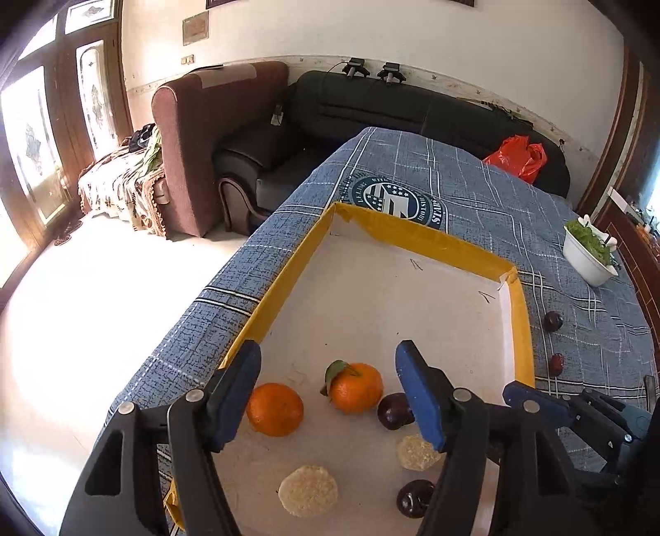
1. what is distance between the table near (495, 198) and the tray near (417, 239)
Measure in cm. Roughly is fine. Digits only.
32
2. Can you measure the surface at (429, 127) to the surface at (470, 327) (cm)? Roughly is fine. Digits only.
134
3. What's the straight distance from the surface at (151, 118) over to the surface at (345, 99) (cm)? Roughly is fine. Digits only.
224
